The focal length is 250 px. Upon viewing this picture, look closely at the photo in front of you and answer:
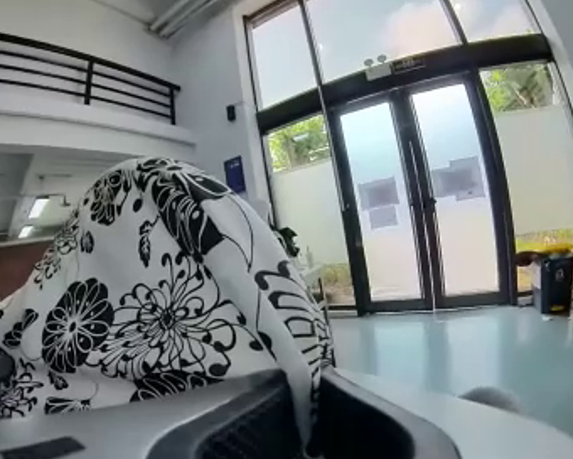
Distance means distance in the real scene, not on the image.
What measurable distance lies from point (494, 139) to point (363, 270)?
1.89m

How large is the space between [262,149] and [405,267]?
216.0 cm

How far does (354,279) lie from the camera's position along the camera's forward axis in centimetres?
265.1

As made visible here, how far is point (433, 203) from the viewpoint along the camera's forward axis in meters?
2.24

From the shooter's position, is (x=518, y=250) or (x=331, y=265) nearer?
(x=518, y=250)

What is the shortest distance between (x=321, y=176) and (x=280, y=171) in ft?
1.75

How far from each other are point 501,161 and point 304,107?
7.100ft

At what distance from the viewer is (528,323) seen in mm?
1471

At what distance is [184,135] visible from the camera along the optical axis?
3.21 metres

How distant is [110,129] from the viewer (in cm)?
243.5

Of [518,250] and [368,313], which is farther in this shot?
[368,313]

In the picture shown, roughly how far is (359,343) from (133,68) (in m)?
4.23

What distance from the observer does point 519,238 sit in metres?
1.83

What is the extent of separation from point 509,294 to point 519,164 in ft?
4.15

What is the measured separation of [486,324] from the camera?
1.69 metres

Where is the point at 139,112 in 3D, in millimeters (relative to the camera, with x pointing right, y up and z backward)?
(-1920, 1513, -2971)

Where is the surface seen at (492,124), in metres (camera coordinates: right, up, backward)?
(1.923, 1.040, -1.877)

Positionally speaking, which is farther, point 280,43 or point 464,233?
point 280,43

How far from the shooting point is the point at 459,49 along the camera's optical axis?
1.93m

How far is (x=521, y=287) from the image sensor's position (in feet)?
5.94

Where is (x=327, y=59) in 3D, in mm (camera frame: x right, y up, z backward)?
(439, 1982, -2655)
